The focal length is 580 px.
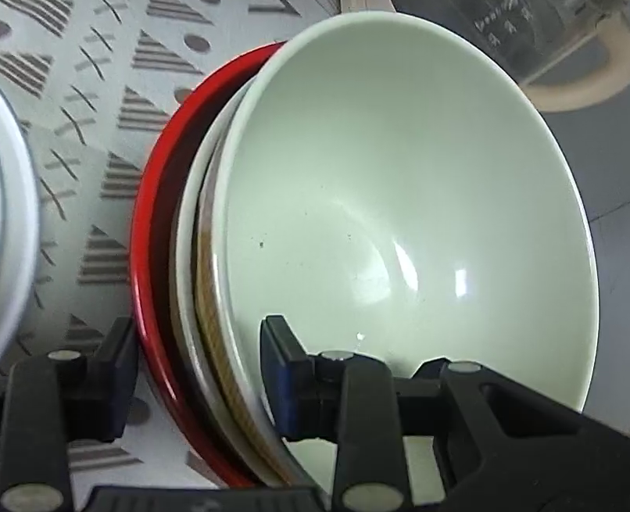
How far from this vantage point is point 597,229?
3.462 feet

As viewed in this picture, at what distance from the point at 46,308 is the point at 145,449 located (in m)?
0.08

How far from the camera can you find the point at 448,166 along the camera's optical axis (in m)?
0.21

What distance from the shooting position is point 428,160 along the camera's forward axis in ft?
0.70

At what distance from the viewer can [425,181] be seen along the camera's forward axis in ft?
0.71

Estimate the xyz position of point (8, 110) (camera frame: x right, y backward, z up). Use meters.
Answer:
(-0.126, -0.211, 0.059)

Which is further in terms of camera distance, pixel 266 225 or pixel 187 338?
pixel 266 225

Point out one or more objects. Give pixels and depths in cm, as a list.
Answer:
- tablecloth (123, 61): 30.5 cm

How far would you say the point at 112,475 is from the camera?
0.24 m

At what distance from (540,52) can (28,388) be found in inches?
15.80

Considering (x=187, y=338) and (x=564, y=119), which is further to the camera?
(x=564, y=119)

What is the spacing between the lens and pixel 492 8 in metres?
0.35

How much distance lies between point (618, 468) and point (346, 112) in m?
0.15

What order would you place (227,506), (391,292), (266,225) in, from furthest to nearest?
(391,292) > (266,225) > (227,506)

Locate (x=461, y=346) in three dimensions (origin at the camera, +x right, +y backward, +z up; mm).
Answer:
(57, -219, -35)

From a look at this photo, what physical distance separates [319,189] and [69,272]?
0.13m

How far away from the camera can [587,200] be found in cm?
99.1

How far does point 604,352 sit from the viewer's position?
98.3cm
